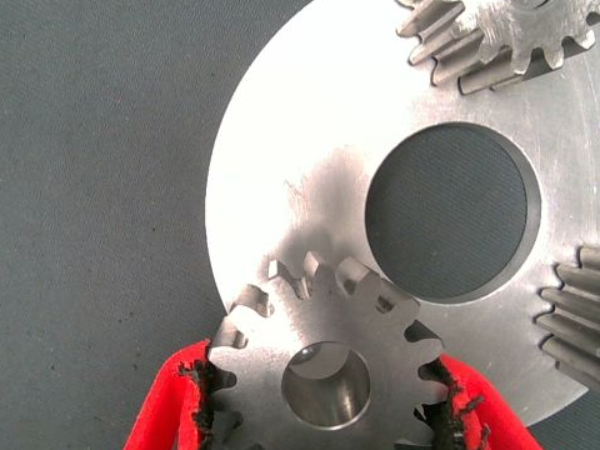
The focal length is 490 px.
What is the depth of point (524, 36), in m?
0.107
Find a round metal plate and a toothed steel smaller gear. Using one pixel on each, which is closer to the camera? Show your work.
Round metal plate: pixel (330, 96), depth ≈ 13.2 cm
Toothed steel smaller gear: pixel (344, 406), depth ≈ 8.8 cm
Comparison: 8.8 < 13.2
Closer to the camera: toothed steel smaller gear
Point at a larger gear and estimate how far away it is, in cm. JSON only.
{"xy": [503, 13], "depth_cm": 10.6}
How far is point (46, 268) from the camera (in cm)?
14.0
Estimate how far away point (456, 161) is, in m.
0.144
